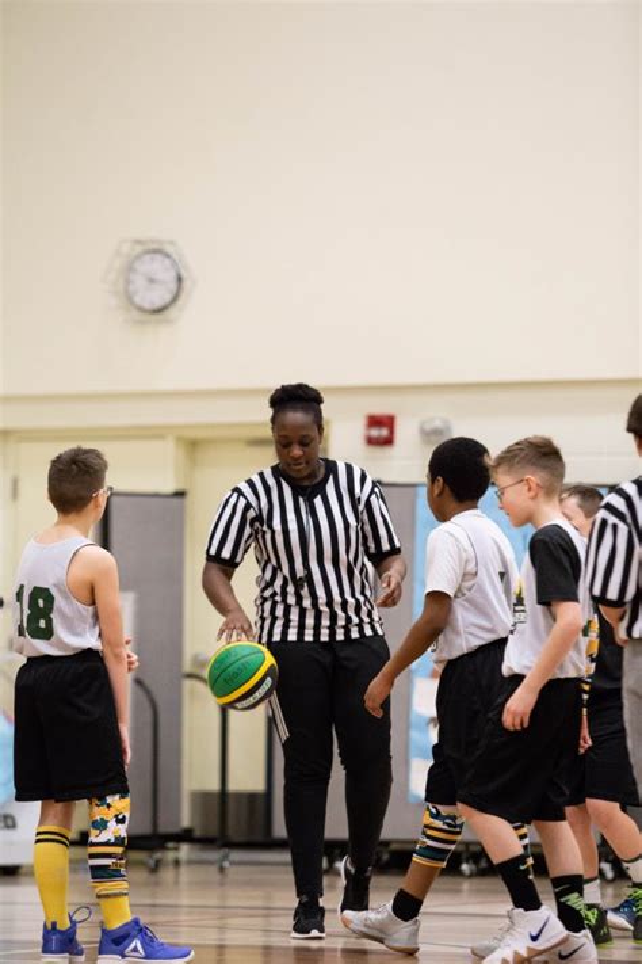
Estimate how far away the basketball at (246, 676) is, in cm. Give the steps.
Edge pixels: (206, 675), (277, 675)
Real span ≈ 20.6 cm
Span in pixels = 277 - 206 = 71 px
Focal length ≈ 3230 px
Distance = focal length · real span / span in pixels = 3230 · 20.6 / 71 = 937.2 cm
